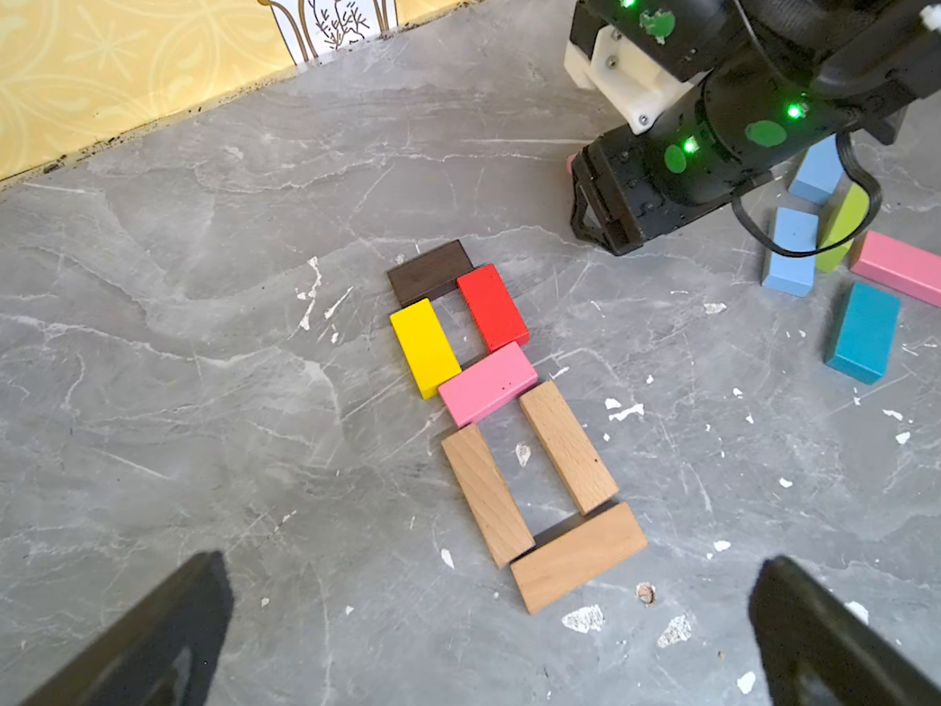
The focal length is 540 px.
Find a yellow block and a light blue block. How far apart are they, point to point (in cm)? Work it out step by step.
Yellow block: pixel (430, 357), depth ≈ 36.1 cm
Light blue block: pixel (788, 273), depth ≈ 37.0 cm
Offset in the image plane ≈ 25.1 cm
Depth offset = 37.0 - 36.1 = 0.9 cm
Total distance = sqrt(offset in the image plane^2 + depth offset^2) = sqrt(25.1^2 + 0.9^2) = 25.1 cm
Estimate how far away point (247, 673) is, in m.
0.292
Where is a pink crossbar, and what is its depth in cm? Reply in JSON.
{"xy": [901, 266], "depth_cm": 36.7}
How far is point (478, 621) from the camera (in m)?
0.295
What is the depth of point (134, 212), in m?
0.466
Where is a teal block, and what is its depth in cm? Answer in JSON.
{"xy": [869, 317], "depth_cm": 35.0}
